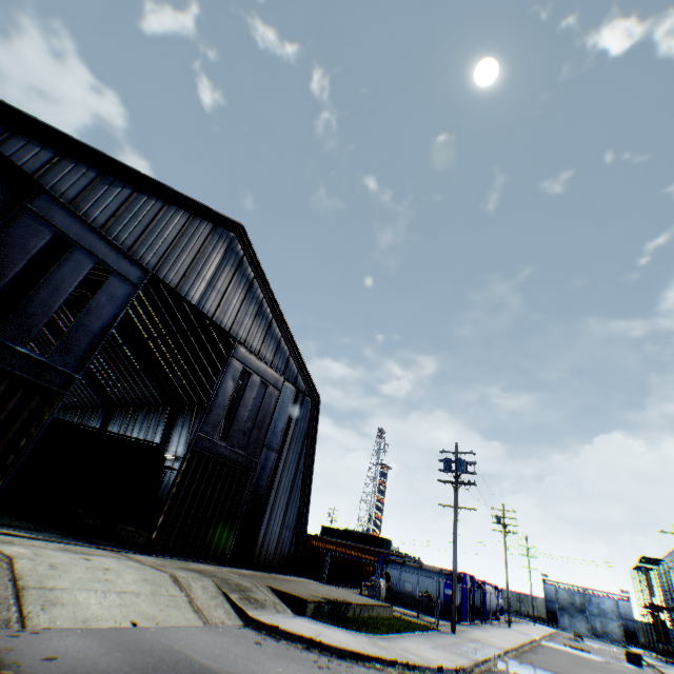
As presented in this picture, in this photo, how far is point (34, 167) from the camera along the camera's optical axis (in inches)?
487

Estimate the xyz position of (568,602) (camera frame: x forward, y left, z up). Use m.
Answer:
(54.72, -37.53, -43.18)

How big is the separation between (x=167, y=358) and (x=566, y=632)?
6237 cm

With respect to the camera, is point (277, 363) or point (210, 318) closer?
point (210, 318)

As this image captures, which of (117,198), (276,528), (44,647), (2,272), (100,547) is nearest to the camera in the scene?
(44,647)

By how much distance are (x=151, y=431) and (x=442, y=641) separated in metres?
31.7

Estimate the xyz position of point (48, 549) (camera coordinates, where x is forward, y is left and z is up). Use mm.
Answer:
(9805, 8380, -6174)

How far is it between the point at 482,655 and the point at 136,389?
3631 centimetres

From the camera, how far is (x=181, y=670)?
604 cm

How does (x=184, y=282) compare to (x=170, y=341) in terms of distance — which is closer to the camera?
(x=184, y=282)

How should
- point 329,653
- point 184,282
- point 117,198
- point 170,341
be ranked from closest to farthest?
point 329,653
point 117,198
point 184,282
point 170,341

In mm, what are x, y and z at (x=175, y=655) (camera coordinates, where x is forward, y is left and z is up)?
(6605, 3169, -6244)

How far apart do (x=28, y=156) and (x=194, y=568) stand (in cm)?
1669

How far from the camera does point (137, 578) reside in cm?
948

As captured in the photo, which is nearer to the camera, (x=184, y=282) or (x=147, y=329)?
(x=184, y=282)

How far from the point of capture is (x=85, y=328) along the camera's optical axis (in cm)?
1296

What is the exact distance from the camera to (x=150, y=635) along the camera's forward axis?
288 inches

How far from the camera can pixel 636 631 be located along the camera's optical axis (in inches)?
1953

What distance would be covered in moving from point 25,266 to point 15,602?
10740 millimetres

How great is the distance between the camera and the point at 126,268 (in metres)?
14.6

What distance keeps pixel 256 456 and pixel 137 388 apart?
23764mm

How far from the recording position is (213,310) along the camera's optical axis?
60.1ft

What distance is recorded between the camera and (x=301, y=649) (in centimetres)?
903
